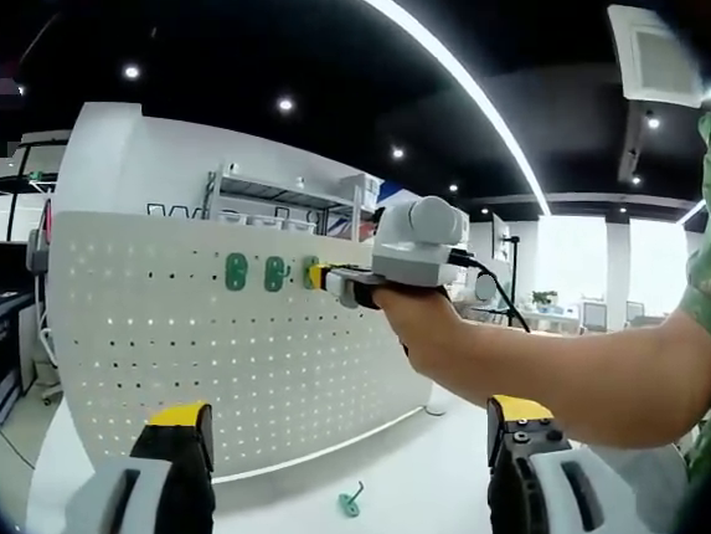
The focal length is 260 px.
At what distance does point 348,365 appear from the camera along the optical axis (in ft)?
1.33

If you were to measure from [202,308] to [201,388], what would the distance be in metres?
0.10

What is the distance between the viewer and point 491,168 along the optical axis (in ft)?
11.99

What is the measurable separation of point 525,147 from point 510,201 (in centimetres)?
198.1

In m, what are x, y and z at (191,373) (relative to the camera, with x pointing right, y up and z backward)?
(-0.193, -0.123, -0.248)

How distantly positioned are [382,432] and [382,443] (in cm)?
4.1

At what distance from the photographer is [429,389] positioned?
590 millimetres

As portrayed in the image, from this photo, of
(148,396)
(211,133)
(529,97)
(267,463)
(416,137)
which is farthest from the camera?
(416,137)

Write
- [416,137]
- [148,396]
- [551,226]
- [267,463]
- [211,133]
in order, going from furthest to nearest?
[551,226]
[416,137]
[211,133]
[267,463]
[148,396]

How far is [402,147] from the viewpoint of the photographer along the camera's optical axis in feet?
11.00

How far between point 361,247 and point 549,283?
225.39 inches

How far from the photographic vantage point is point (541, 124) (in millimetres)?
2170

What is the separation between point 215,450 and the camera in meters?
0.26

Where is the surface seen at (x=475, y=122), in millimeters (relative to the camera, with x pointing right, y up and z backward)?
(1451, 1748, -2570)

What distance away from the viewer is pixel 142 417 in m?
0.20

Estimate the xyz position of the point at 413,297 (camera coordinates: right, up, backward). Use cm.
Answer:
(6.0, -3.1, -26.3)

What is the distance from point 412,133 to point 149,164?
305.7 cm

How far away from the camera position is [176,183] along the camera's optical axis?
6.751 ft

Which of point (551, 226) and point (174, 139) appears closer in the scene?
point (174, 139)

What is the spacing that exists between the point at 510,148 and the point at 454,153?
1.12 metres

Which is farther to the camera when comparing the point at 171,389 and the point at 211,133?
the point at 211,133

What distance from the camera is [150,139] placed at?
1798mm

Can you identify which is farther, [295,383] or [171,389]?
[295,383]
